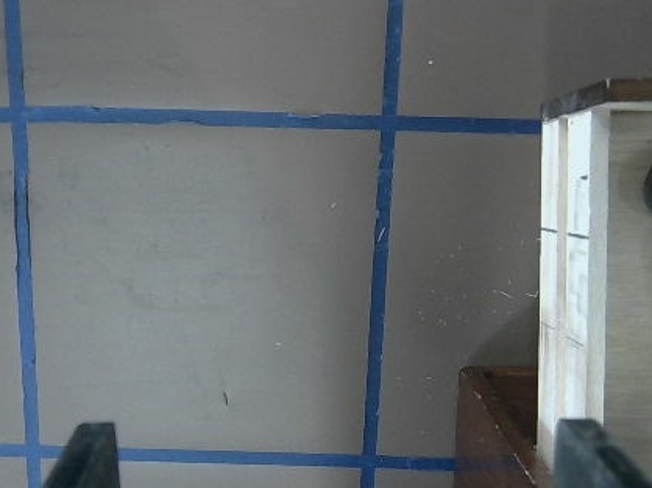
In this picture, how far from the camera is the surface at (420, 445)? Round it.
roughly 0.52 m
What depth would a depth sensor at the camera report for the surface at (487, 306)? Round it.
roughly 0.50 m
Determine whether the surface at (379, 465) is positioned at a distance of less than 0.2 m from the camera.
no
